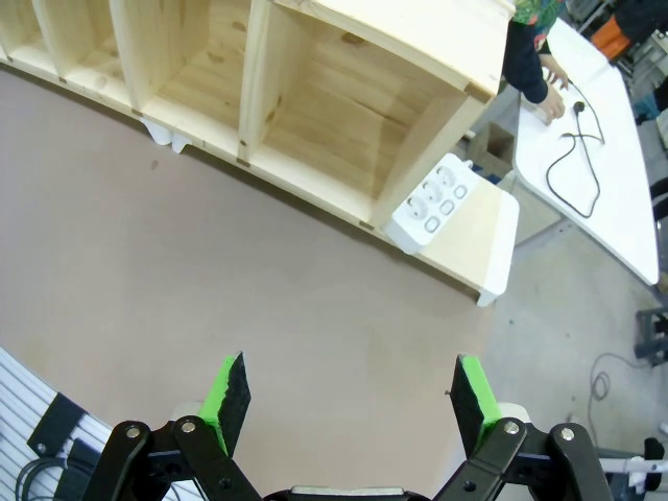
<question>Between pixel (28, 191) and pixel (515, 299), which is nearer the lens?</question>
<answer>Pixel (28, 191) is nearer the lens.</answer>
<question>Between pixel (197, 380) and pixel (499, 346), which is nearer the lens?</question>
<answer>Pixel (197, 380) is nearer the lens.</answer>
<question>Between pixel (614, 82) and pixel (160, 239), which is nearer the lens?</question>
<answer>Pixel (160, 239) is nearer the lens.</answer>
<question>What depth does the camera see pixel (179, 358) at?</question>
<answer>It's 446 millimetres away.</answer>
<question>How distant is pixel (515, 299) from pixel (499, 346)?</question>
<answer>I'd say 265 millimetres.</answer>
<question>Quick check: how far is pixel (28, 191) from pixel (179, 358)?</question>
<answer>That's roughly 372 millimetres.</answer>
